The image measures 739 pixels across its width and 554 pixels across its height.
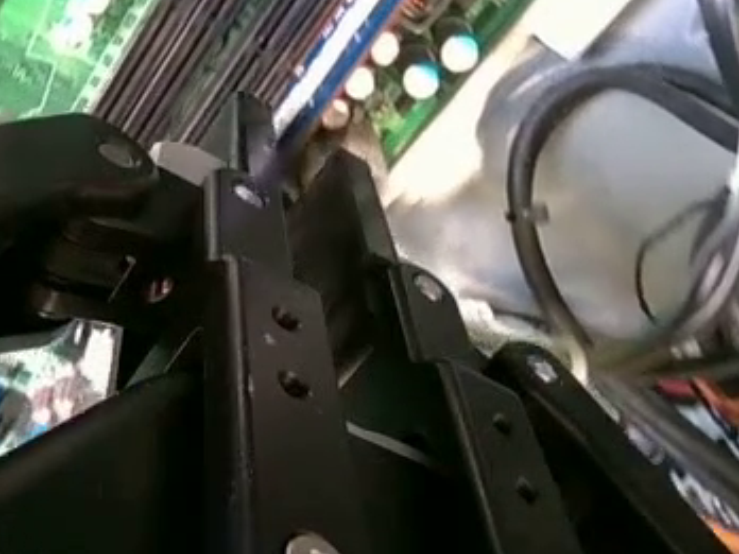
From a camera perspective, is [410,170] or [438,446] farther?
[410,170]

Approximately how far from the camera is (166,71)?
0.174 m

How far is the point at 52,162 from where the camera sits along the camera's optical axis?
9.5 cm

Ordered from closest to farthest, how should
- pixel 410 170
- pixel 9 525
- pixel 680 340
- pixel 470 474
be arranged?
pixel 9 525
pixel 470 474
pixel 680 340
pixel 410 170

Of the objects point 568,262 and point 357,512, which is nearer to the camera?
point 357,512

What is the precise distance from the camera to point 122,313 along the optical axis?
10.5 cm

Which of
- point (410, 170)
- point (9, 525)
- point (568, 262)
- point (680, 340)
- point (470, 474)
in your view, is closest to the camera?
point (9, 525)

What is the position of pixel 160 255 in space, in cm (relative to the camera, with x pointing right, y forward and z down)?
(-2.7, 10.5, -0.3)

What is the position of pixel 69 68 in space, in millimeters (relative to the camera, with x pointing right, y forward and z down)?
(-66, 176, -46)

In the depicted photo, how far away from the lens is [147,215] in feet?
0.338

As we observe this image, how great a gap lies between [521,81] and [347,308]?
0.105 metres

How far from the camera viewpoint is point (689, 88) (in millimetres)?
207

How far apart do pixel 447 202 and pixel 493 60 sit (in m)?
0.041

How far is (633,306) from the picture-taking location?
0.824 feet

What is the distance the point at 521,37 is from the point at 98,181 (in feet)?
0.415

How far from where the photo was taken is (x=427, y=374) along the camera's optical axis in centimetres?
10.2

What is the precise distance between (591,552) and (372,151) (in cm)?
10.8

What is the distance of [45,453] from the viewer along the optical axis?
0.069 m

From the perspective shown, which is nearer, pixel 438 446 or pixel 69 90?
pixel 438 446

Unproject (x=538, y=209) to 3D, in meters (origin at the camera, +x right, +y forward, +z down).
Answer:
(0.040, 0.210, -0.017)

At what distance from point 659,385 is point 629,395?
2.20 inches

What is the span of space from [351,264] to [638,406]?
10.4cm

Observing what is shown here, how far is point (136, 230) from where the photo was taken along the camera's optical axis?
0.100m
